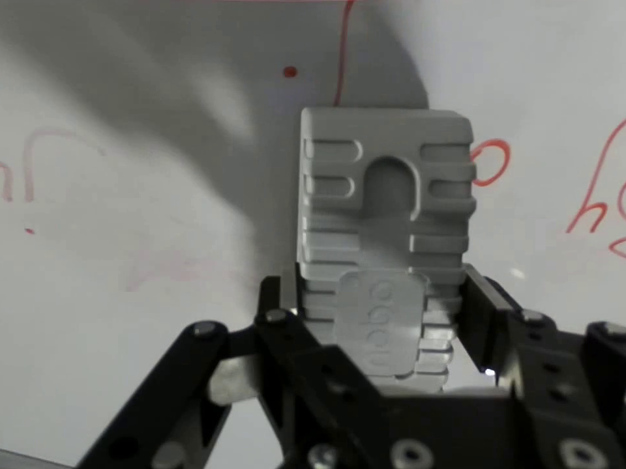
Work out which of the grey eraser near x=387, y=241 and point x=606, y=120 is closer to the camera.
The grey eraser near x=387, y=241, by the look of it.

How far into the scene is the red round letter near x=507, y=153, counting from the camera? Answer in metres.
Looks like 0.202 m.

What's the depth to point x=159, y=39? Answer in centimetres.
Its depth is about 16.7 cm.

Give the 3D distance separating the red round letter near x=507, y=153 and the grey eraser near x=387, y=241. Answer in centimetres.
About 9.0 cm.

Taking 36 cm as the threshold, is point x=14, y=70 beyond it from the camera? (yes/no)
No.

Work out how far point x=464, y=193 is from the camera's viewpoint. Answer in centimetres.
Close to 14.7 cm.

